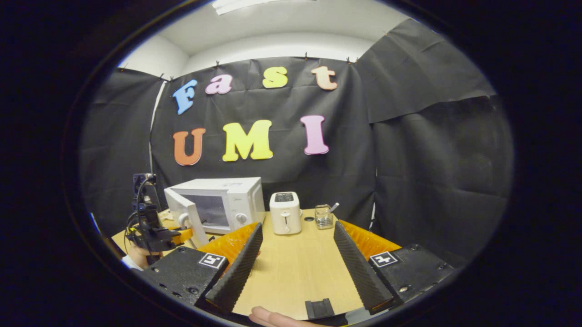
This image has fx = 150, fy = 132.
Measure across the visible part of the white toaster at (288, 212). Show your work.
Real size: about 12.6 cm
Edges: (271, 214), (301, 211)
Apparent size = sqrt((301 - 271)^2 + (214 - 211)^2) = 30 px
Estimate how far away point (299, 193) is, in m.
0.976
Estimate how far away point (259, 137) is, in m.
0.960
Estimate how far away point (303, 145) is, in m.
0.964
